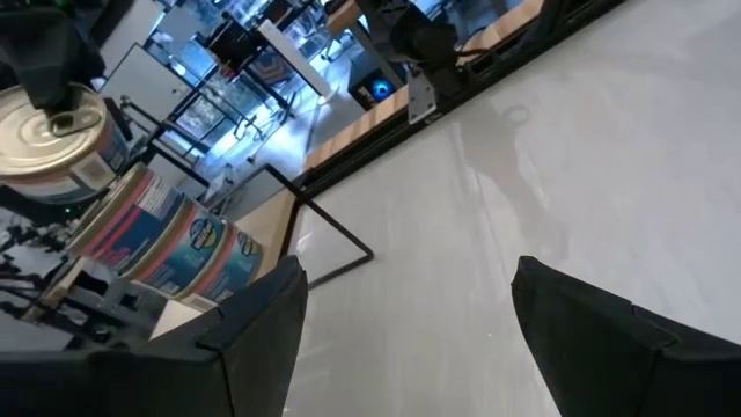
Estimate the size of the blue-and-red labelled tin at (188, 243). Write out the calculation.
Real size ≈ 7.4 cm
Edges: (152, 288), (211, 215)
Apparent size = √((211 − 152)² + (288 − 215)²) = 94 px
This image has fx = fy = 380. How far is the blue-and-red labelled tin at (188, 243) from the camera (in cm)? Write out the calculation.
Depth = focal length × real size / apparent size = 380 × 7.4 / 94 = 29.9 cm
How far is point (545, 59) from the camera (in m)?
0.49
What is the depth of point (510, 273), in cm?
34.0
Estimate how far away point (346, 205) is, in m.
0.61
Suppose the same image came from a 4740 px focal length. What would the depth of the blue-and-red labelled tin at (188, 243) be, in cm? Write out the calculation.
Depth = focal length × real size / apparent size = 4740 × 7.4 / 94 = 373.1 cm
